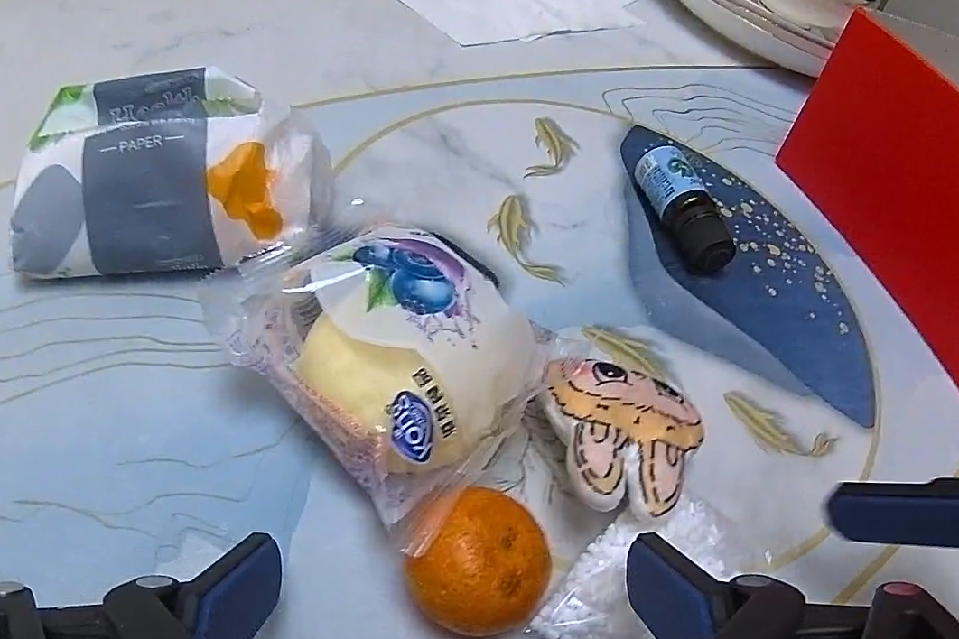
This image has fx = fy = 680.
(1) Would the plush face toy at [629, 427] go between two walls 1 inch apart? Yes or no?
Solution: no
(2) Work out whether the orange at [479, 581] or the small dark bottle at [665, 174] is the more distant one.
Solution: the small dark bottle
